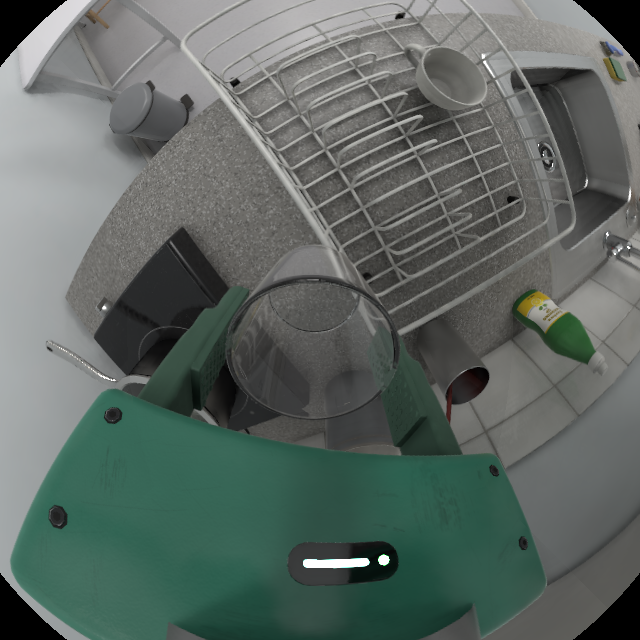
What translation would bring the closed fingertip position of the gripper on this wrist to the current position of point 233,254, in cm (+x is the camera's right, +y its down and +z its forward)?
(-12.0, -9.4, 18.4)

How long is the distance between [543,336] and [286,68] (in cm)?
55.6

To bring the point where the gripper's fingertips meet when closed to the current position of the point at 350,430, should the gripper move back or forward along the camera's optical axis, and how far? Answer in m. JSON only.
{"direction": "forward", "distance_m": 0.174}

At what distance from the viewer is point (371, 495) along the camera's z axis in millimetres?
38

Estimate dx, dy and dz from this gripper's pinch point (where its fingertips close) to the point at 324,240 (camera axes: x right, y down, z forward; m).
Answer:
(0.008, -0.069, 0.062)

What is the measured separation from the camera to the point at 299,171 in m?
0.278

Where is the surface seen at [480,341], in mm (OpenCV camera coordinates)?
(314, 42, 410)

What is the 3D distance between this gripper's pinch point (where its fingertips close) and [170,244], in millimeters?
236

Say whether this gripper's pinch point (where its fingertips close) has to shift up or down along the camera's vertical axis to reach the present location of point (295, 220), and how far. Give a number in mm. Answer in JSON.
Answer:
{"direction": "up", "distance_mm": 133}

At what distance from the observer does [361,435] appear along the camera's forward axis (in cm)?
30.7

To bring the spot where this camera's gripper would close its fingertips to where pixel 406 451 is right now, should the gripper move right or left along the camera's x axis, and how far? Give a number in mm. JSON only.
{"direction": "right", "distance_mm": 40}

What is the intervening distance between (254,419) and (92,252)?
1.463ft

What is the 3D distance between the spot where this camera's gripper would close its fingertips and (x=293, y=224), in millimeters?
212

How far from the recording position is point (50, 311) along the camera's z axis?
12.41 inches

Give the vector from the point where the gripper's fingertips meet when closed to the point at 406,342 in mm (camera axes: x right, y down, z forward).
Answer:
(154, 39, 260)

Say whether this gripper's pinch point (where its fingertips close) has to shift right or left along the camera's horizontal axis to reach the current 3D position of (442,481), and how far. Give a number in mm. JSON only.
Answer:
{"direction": "right", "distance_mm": 33}

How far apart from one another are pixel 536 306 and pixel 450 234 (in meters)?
0.216

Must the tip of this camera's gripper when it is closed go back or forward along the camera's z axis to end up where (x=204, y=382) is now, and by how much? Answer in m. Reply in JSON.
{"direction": "back", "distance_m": 0.070}

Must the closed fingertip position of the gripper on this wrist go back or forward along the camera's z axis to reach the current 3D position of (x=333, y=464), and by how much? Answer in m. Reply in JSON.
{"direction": "back", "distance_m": 0.103}

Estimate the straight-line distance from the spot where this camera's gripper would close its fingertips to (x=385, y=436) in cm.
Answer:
24.2
